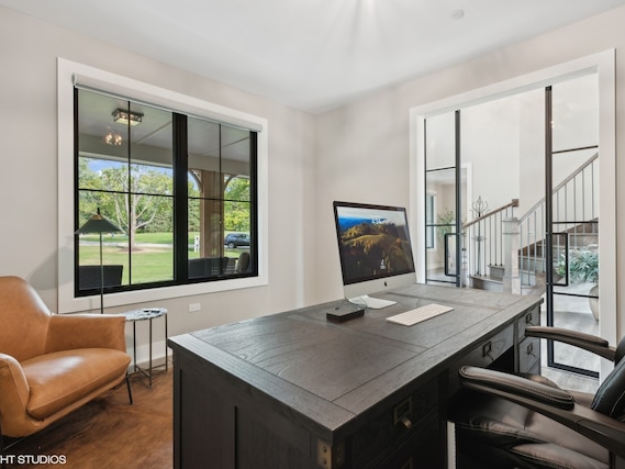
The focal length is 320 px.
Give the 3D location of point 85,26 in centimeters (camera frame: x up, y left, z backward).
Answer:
(156, 170, -252)

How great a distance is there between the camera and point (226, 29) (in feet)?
8.22

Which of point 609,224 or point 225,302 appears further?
point 225,302

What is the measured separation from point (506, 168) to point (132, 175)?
4855 millimetres

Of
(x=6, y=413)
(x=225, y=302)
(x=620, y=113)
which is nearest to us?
(x=6, y=413)

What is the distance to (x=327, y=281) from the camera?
163 inches

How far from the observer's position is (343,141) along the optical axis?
12.9 feet

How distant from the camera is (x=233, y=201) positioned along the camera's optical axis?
3634 millimetres

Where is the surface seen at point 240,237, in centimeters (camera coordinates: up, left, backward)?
(-4, 81, -371)

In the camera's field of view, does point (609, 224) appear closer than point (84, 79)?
Yes

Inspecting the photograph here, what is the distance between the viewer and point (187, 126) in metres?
3.28

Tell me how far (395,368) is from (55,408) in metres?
1.72

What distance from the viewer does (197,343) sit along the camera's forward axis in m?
1.19

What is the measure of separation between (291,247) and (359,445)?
333cm

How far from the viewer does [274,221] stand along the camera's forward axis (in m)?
3.87

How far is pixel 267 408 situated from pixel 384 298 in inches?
49.1

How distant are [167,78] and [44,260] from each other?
184 centimetres

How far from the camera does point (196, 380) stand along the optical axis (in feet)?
3.70

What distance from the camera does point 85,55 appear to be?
2.63m

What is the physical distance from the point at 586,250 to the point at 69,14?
15.6 ft

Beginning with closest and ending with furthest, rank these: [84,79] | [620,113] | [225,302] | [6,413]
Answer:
[6,413], [620,113], [84,79], [225,302]

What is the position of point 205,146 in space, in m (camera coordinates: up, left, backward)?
(0.91, 1.10, -3.43)
